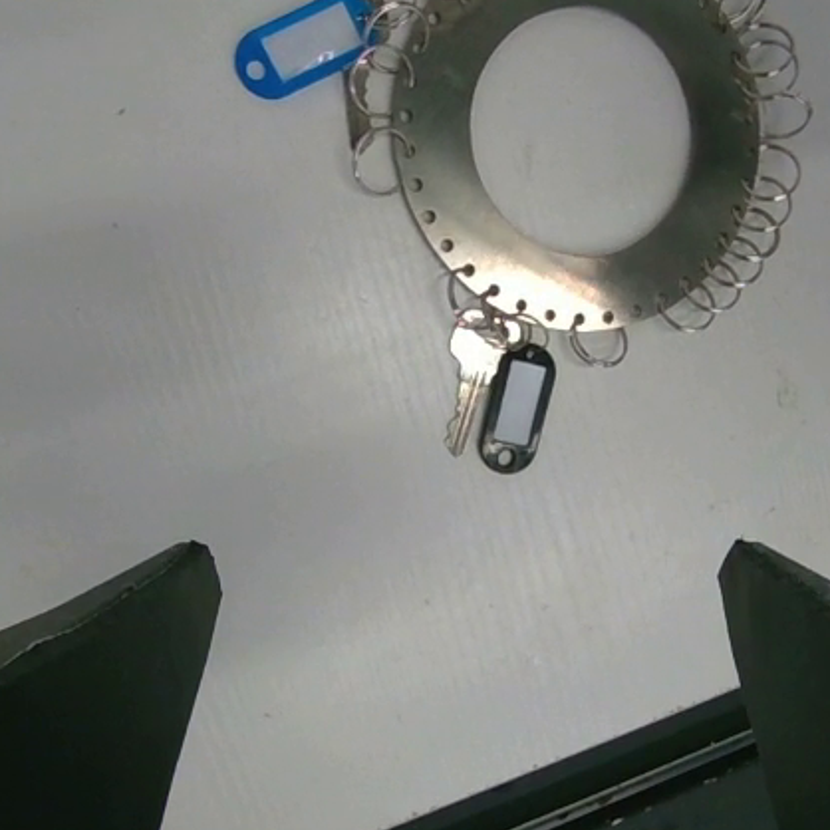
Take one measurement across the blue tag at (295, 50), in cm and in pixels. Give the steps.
Actual span ≈ 4.9 cm
Opposite edges: (239, 79), (372, 12)
Span in the image = √((372 − 239)² + (79 − 12)²) = 149 px
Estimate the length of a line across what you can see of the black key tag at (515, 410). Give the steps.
Actual span ≈ 4.7 cm
Opposite edges: (501, 470), (532, 345)
Span in the image = √((532 − 501)² + (470 − 345)²) = 129 px
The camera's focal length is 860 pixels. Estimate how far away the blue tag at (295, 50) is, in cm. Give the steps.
Depth = focal length × actual span ÷ span in the image = 860 × 4.9 ÷ 149 = 28.3 cm
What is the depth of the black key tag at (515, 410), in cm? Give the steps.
Depth = focal length × actual span ÷ span in the image = 860 × 4.7 ÷ 129 = 31.3 cm
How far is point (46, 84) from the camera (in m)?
0.265
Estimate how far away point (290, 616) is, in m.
0.310
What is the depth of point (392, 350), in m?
0.305
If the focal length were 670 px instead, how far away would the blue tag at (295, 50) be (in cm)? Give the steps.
Depth = focal length × actual span ÷ span in the image = 670 × 4.9 ÷ 149 = 22.0 cm
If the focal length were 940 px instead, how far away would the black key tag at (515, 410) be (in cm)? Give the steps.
Depth = focal length × actual span ÷ span in the image = 940 × 4.7 ÷ 129 = 34.2 cm
